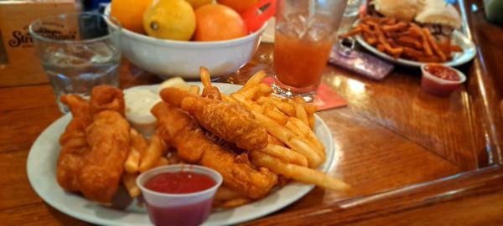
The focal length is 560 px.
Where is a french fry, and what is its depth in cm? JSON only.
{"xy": [298, 172], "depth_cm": 51.9}
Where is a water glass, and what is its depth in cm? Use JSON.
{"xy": [78, 52], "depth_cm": 53.5}
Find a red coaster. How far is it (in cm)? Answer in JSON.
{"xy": [321, 96], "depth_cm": 68.7}
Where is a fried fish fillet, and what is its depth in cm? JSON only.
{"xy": [210, 152], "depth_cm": 46.4}
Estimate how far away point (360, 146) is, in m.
0.68
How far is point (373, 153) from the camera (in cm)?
67.6
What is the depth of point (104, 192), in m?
0.44
